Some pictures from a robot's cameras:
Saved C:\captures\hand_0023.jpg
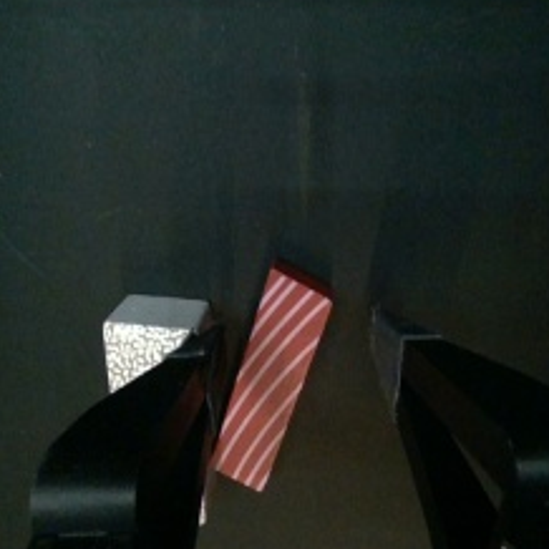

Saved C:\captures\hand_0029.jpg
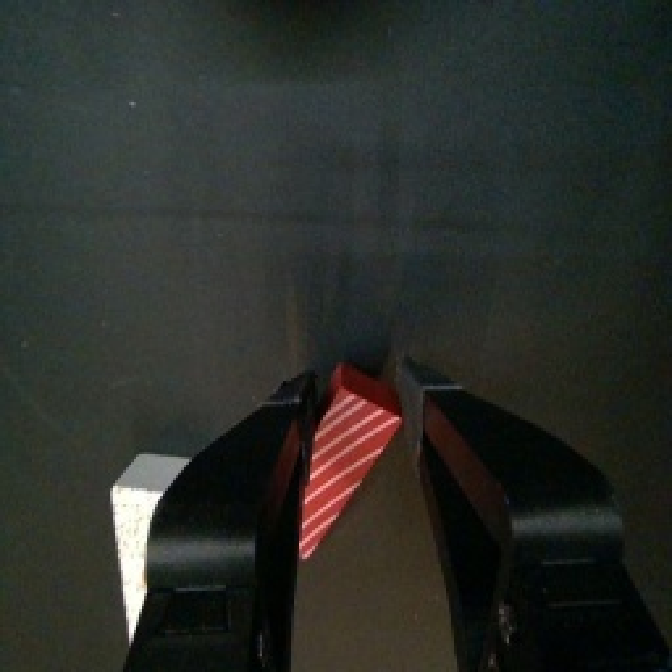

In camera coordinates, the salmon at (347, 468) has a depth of six inches.
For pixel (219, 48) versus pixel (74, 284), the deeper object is pixel (74, 284).
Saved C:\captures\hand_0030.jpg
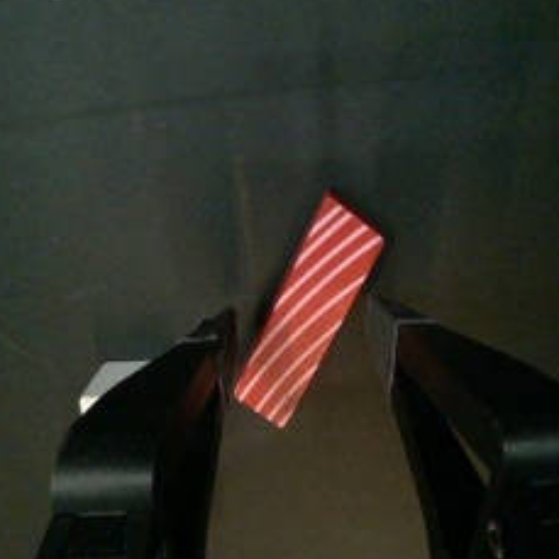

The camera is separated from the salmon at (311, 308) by five inches.
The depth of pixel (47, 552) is three inches.
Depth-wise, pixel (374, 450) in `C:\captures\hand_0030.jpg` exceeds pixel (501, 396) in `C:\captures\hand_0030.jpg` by three inches.
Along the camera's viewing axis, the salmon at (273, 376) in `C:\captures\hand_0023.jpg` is six inches out.
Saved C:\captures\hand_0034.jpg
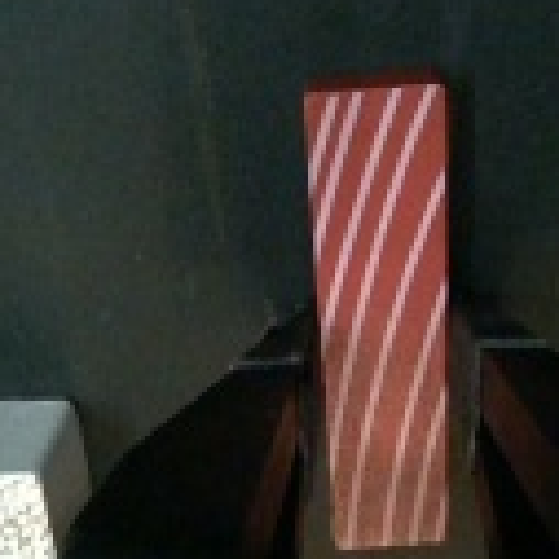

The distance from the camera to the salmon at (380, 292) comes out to five inches.
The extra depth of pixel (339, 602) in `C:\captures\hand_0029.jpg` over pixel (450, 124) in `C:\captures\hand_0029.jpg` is two inches.
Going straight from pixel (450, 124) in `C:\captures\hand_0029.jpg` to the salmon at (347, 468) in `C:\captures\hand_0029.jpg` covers four inches.
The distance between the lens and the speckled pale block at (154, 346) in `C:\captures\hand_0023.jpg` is five inches.
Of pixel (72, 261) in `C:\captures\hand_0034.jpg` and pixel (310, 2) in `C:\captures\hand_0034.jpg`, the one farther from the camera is pixel (72, 261) in `C:\captures\hand_0034.jpg`.
